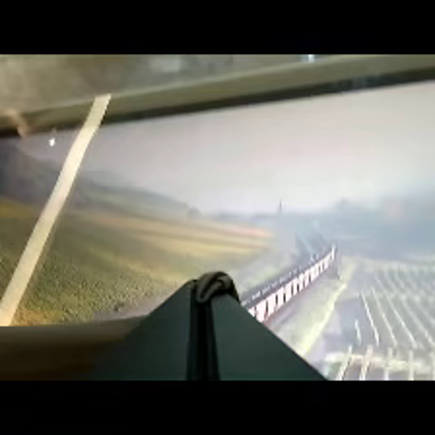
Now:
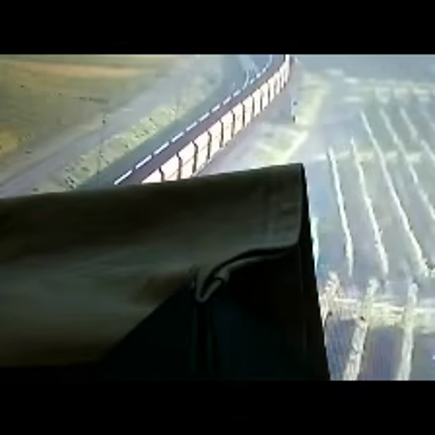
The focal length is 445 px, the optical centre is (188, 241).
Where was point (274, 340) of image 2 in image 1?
on the gripper
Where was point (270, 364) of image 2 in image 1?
on the gripper
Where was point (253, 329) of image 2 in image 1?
on the gripper
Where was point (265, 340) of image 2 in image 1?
on the gripper
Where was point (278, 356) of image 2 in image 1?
on the gripper
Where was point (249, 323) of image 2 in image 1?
on the gripper
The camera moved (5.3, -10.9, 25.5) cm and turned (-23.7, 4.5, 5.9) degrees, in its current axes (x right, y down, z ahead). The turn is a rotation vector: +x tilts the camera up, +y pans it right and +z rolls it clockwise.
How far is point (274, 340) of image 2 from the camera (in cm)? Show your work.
In image 1: it moves with the camera, so can't triangulate
Estimated depth ≈ 11.5 cm
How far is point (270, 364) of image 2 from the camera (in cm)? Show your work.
In image 1: it moves with the camera, so can't triangulate
Estimated depth ≈ 10.3 cm
